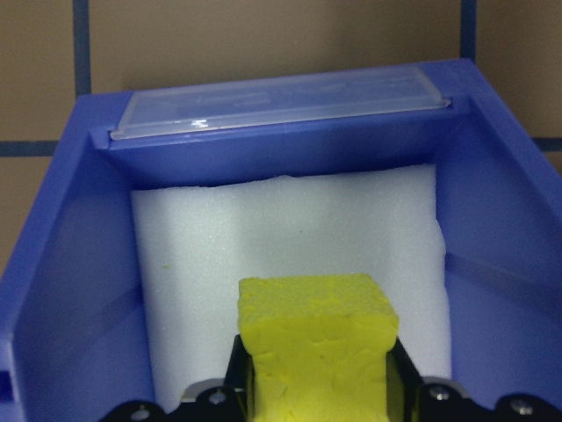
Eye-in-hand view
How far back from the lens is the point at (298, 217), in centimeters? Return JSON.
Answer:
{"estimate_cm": 22.7}
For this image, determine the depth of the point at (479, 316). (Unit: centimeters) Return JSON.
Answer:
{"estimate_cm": 19.7}
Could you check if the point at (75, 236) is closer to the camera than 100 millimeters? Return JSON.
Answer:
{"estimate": false}
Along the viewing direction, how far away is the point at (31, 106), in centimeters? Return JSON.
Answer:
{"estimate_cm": 25.0}
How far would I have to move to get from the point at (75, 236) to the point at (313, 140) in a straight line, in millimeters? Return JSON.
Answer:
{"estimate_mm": 115}
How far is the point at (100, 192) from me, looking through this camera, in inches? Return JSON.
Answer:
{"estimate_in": 7.5}
